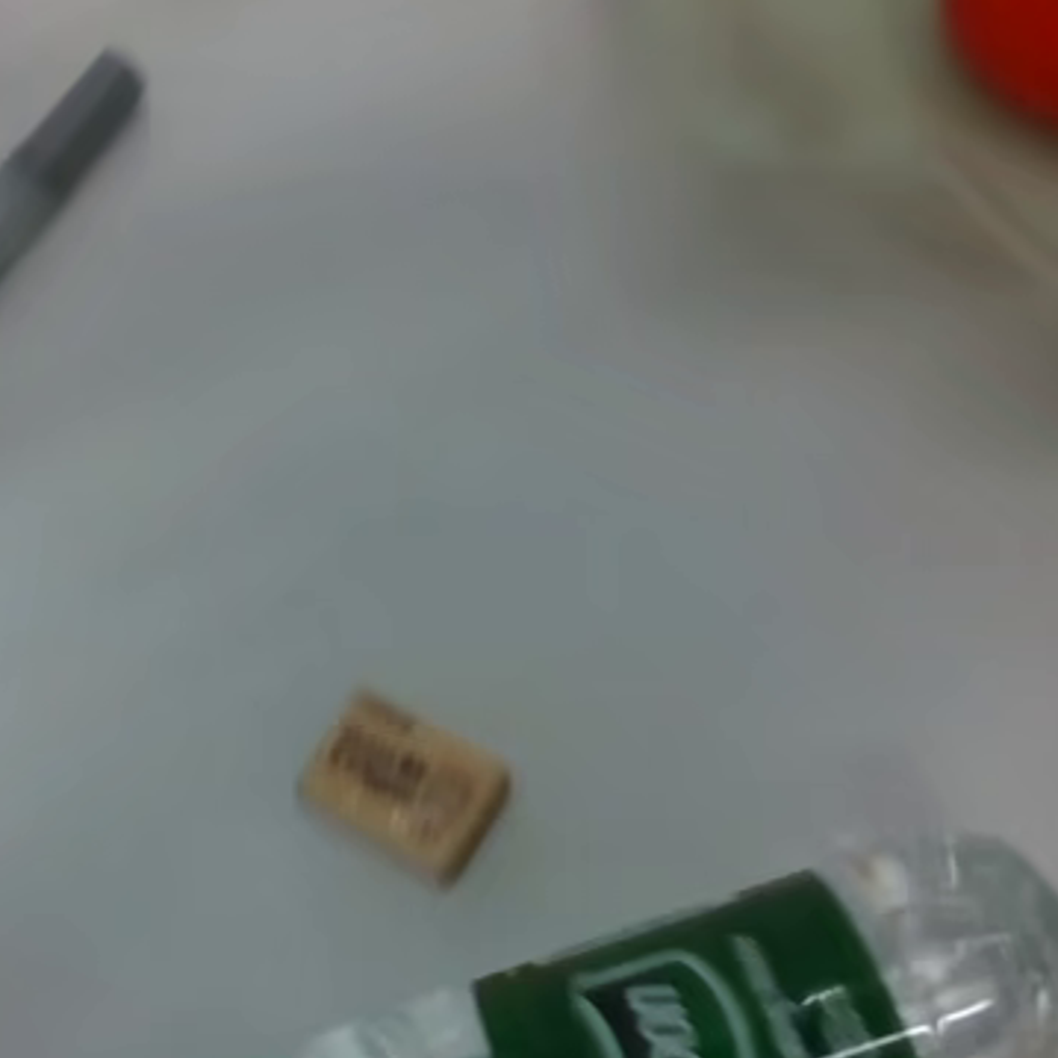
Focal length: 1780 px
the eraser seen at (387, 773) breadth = 0.9 inches
